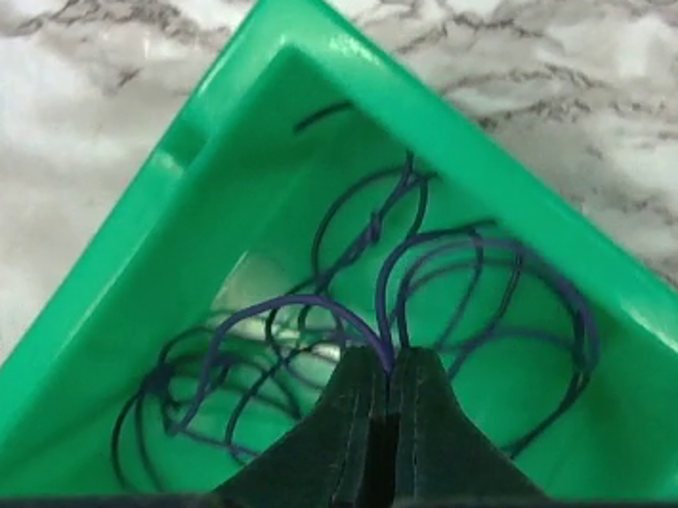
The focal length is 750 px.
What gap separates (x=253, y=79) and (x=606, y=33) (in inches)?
4.22

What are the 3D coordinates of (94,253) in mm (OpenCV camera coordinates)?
(-45, 0, 147)

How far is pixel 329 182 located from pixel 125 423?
0.321 feet

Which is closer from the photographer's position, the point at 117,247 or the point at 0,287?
the point at 117,247

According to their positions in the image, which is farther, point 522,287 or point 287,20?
point 522,287

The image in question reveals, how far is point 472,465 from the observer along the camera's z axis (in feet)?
0.277

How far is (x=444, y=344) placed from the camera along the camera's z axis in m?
0.213

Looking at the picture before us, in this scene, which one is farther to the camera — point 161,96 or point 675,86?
point 161,96

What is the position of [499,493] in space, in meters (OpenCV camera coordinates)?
(0.017, 0.025, 0.076)

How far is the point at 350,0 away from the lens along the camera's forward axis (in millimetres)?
206

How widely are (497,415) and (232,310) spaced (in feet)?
0.275

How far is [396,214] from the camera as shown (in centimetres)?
21.1

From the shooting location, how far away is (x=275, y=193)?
20.7 cm

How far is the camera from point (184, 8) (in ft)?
0.711

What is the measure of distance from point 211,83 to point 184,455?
138 millimetres

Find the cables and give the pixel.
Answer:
(463,291)

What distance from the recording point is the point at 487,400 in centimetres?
21.3

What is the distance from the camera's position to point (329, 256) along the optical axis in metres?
0.217
